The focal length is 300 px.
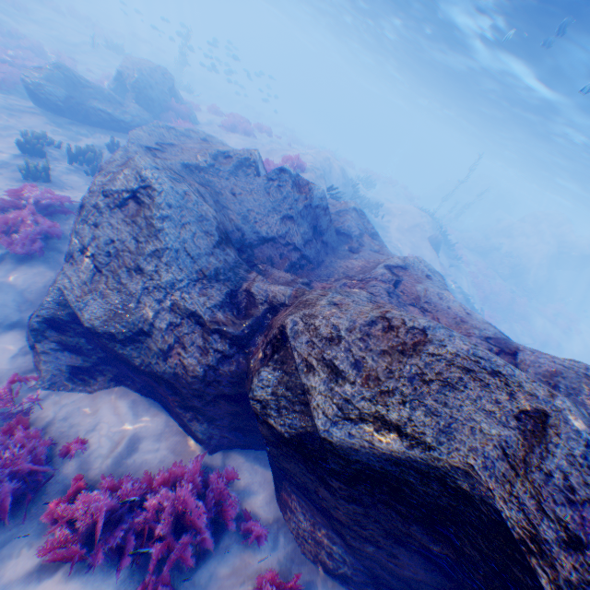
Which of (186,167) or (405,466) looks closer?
(405,466)

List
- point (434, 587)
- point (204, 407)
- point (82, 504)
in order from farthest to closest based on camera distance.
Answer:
point (204, 407), point (82, 504), point (434, 587)

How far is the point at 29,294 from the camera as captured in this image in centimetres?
650

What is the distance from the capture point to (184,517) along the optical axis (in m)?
3.92

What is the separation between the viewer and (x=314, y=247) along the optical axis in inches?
326

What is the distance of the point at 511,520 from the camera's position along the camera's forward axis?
189 cm

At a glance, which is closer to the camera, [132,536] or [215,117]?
[132,536]

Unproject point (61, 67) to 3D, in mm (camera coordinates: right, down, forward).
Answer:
(-10020, -9743, 12648)

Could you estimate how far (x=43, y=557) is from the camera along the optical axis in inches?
140

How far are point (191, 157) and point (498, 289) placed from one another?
29.2m

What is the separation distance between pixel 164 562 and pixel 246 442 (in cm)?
194

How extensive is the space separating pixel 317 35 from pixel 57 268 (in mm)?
60306

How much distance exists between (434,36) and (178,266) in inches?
1014

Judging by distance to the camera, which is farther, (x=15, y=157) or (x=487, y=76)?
(x=487, y=76)

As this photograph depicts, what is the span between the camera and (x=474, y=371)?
254cm

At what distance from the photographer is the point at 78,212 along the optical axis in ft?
20.7

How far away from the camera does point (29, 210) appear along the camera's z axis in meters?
7.17

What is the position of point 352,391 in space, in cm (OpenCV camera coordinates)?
(55, 92, 283)

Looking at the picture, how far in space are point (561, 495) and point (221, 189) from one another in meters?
7.95

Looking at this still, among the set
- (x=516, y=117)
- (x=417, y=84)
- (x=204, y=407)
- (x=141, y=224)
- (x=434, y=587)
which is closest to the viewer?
(x=434, y=587)

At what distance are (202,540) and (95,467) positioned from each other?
198 cm

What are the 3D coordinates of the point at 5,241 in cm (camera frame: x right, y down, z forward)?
(-655, -122, 669)

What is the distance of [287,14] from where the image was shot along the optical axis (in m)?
48.6
